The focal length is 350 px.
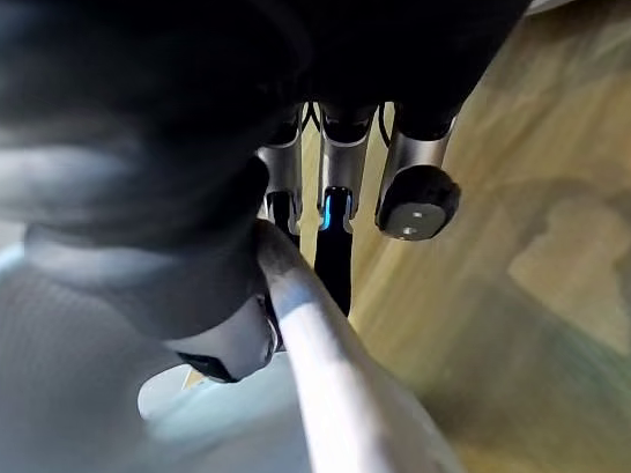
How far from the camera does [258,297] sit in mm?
83

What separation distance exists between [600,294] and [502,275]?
3.0 centimetres

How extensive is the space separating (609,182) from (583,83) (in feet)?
0.128

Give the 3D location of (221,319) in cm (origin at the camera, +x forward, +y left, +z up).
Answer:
(7.6, 2.1, -1.8)

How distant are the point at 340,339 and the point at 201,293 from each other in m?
0.029

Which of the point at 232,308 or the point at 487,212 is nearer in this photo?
the point at 232,308

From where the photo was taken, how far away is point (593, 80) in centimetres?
11.7

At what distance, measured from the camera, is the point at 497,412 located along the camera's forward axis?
0.114 metres

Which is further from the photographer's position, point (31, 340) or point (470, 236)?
point (470, 236)

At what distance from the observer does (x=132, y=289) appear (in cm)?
6.2

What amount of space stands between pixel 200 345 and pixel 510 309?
0.335ft

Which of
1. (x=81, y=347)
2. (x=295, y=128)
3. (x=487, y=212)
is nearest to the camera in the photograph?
(x=81, y=347)

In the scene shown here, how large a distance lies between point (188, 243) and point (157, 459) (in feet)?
0.317

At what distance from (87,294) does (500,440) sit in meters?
0.124

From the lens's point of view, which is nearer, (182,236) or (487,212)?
(182,236)

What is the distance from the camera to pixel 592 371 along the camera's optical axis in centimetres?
9.7

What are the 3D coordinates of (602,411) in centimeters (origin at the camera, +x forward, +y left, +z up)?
(9.2, -7.7, -4.7)

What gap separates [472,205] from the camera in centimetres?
14.6

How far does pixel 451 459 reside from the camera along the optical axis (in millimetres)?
105

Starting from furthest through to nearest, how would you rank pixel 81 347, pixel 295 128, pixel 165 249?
pixel 295 128
pixel 81 347
pixel 165 249

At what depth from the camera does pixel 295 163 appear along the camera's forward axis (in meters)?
0.128

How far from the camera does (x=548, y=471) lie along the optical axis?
0.097 metres

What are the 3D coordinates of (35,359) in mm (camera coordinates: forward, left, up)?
(81, 67, -29)
